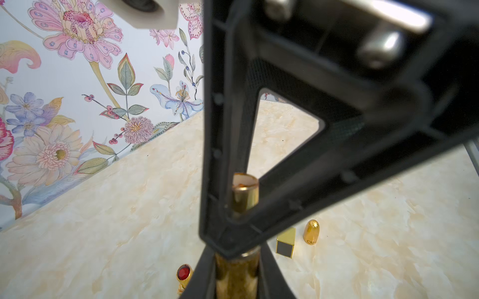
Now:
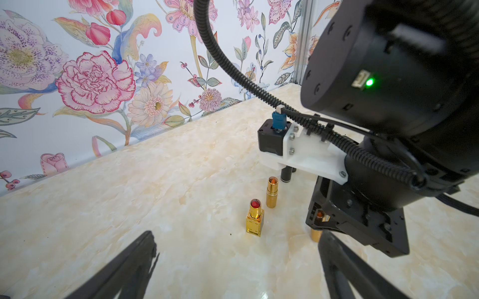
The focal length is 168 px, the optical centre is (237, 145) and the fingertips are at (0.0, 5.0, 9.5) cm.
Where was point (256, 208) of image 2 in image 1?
[184, 277]
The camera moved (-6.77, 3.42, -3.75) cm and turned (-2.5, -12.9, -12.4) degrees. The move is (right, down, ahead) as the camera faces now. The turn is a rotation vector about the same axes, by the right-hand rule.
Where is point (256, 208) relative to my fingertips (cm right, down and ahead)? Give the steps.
Same point in image 1: (184, 277)
Lens distortion: small
Without the rotation = (184, 277) rotated by (2.5, 12.9, 12.4) degrees = (201, 249)
Parallax in x = 201 − 256 = -55 px
Pixels from centre = 201 − 237 = -36 px
Depth = (focal length × move right − pixels from centre × move ahead) ÷ parallax = (168 × (-6.77) − (-36) × (-3.75)) ÷ (-55) = (-1137.36 − 135) ÷ (-55) = -1272.36 ÷ (-55) = 23.1 cm
Right of the camera ≈ 2.6 cm
Down from the camera ≈ 8.1 cm
Offset = (right, down, depth) − fingertips = (2.6, 8.1, 23.1) − (0.0, 5.0, 9.5) = (2.6, 3.1, 13.6) cm
Would the fingertips close on that exact spot? no
